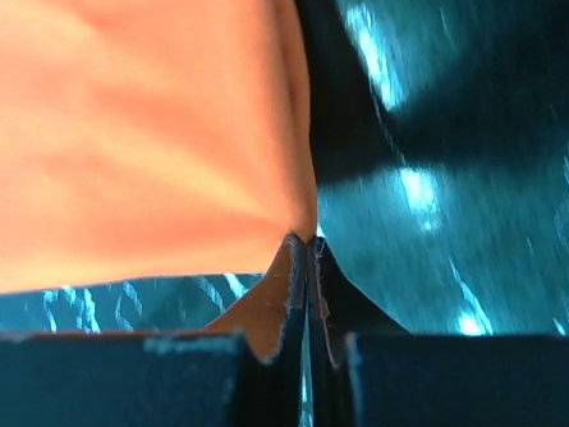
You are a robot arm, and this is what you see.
### From this vantage point, how far off is the spot at pixel (114,138) (cm)?
Approximately 18.1 centimetres.

### Which one is more in the foreground, the spot at pixel (244,193) or the spot at pixel (385,24)?
The spot at pixel (385,24), it seems.

### i need the depth for the spot at pixel (232,41)
Use cm.
14.7 centimetres, roughly.

### depth of the spot at pixel (545,403)
Use cm.
Approximately 3.1 centimetres.

### How far does the camera sit from the spot at pixel (430,297) (cm)?
Close to 18.1 centimetres.

### At what distance from the camera does the spot at pixel (122,138) appear (cm)?
18.0 centimetres, roughly.

### Length of the straight line joining the spot at pixel (545,403) and the spot at pixel (122,138) (cm)?
Looks like 17.0 centimetres.

